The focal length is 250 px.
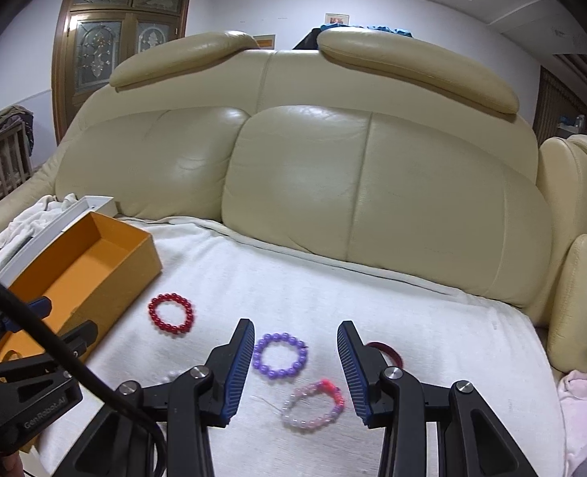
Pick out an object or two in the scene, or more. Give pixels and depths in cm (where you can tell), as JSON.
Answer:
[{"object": "white towel", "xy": [329, 291], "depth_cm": 31.6}, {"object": "open orange box", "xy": [88, 259], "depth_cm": 31.6}, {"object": "red bead bracelet", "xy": [171, 312]}, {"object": "white box lid", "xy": [64, 215]}, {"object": "dark red band", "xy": [385, 349]}]

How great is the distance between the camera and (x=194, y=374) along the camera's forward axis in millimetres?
71

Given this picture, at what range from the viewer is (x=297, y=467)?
0.135m

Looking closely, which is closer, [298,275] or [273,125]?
[298,275]

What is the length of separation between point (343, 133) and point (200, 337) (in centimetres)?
35.9

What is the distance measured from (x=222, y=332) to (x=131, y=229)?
20.4cm

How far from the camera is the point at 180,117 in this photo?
0.486 meters

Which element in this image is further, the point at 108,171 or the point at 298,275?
the point at 108,171

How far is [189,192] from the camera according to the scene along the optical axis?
0.444 meters

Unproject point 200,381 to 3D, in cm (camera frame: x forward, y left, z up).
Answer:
(6.8, 3.1, -4.7)

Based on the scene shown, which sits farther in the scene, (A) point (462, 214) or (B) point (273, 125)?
(B) point (273, 125)

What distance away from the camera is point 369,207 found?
34.6 centimetres

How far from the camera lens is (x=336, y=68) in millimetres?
451

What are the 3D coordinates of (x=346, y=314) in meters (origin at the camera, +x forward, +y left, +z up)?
(0.284, -0.064, -0.091)

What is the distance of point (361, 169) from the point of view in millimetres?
353

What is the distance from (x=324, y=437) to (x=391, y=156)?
0.374 metres

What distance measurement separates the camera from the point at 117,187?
450mm

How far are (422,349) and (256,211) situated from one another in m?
0.322
